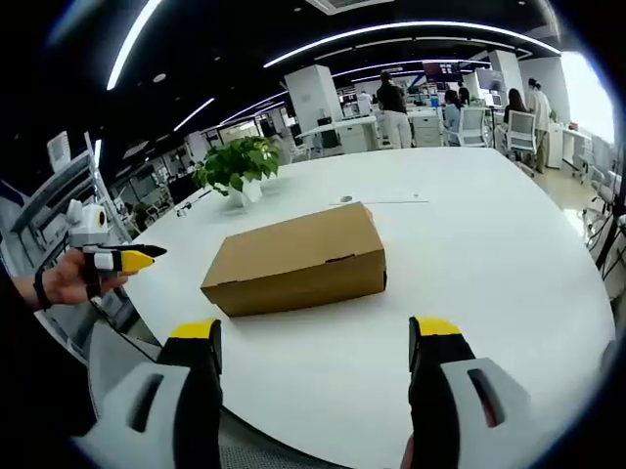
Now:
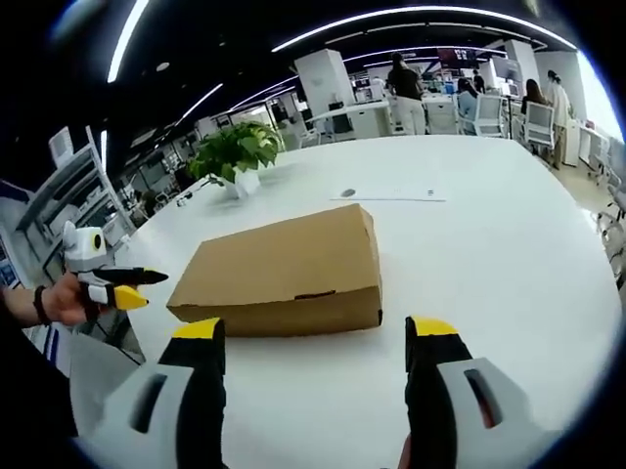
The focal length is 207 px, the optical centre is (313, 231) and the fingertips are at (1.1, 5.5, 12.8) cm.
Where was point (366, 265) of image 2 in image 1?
[372, 238]
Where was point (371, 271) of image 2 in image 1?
[377, 242]
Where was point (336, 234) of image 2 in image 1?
[348, 222]
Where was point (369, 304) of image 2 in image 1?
[375, 268]
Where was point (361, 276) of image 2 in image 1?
[369, 244]
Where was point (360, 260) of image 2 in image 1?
[366, 236]
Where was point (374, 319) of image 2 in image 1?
[379, 283]
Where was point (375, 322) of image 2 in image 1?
[380, 287]
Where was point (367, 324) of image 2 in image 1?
[372, 290]
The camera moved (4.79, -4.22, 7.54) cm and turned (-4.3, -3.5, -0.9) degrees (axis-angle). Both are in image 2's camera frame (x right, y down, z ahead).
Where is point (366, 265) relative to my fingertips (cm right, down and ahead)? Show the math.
In image 1: (372, 238)
Lens distortion: small
With the camera's turn undone = (372, 238) rotated by (4.3, 3.5, 0.9) degrees = (386, 223)
Disparity in y = 223 − 265 = -42 px
Pixels from centre = 223 − 231 = -8 px
Depth = (focal length × move down − pixels from centre × move ahead) / disparity = (207 × (-4.22) − (-8) × 7.54) / (-42) = (-873.54 − (-60.32)) / (-42) = -813.22 / (-42) = 19.4 cm
Right of the camera ≈ 5.1 cm
Down from the camera ≈ 3.3 cm
Offset = (right, down, depth) − fingertips = (5.1, 3.3, 19.4) − (1.1, 5.5, 12.8) = (4.0, -2.2, 6.6) cm
Would the fingertips close on that exact spot? no
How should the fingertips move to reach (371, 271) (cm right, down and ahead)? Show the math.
In image 1: (377, 242)
Lens distortion: small
With the camera's turn undone = (377, 242) rotated by (4.3, 3.5, 0.9) degrees = (391, 228)
Disparity in y = 228 − 271 = -43 px
Pixels from centre = 228 − 231 = -3 px
Depth = (focal length × move down − pixels from centre × move ahead) / disparity = (207 × (-4.22) − (-3) × 7.54) / (-43) = (-873.54 − (-22.62)) / (-43) = -850.92 / (-43) = 19.8 cm
Right of the camera ≈ 5.7 cm
Down from the camera ≈ 4.0 cm
Offset = (right, down, depth) − fingertips = (5.7, 4.0, 19.8) − (1.1, 5.5, 12.8) = (4.6, -1.5, 7.0) cm
Would the fingertips close on that exact spot? no
